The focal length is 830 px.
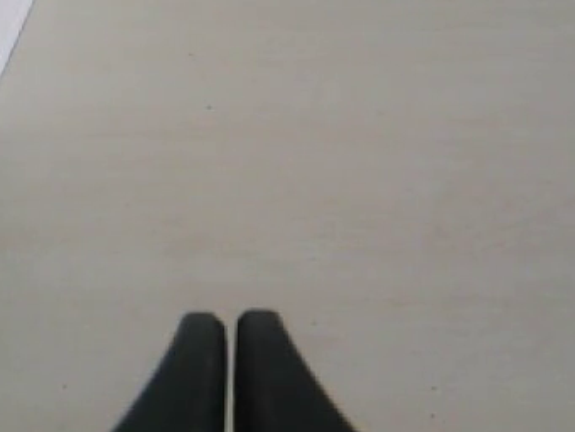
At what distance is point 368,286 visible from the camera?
1.260 ft

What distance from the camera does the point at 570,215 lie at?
428 millimetres

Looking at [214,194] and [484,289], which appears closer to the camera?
[484,289]

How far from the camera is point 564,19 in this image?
0.600 metres

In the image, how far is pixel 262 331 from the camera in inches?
4.37

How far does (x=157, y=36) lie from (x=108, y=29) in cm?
3.6

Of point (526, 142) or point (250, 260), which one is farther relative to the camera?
point (526, 142)

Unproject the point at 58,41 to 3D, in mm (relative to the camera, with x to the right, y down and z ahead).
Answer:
(-158, -120, 558)

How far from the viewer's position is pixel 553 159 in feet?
1.526

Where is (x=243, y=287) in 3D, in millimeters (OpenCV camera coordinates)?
(-20, 32, 380)

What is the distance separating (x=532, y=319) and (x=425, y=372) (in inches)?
2.29

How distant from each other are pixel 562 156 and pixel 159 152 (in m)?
0.223

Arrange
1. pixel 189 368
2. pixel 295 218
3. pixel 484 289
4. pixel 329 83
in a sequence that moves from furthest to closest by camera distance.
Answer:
1. pixel 329 83
2. pixel 295 218
3. pixel 484 289
4. pixel 189 368

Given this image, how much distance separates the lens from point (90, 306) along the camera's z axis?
369mm

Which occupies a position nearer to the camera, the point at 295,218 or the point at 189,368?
the point at 189,368

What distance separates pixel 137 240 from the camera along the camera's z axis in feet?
1.322

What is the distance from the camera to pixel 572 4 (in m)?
0.620

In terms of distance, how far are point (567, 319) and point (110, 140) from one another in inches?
10.06

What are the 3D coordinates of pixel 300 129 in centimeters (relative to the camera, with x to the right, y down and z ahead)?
(0.8, -5.1, 48.2)

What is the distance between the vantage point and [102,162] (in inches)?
17.73

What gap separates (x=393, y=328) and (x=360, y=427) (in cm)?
5.4

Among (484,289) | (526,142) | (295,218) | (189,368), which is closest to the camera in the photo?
(189,368)

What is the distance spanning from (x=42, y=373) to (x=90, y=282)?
53mm
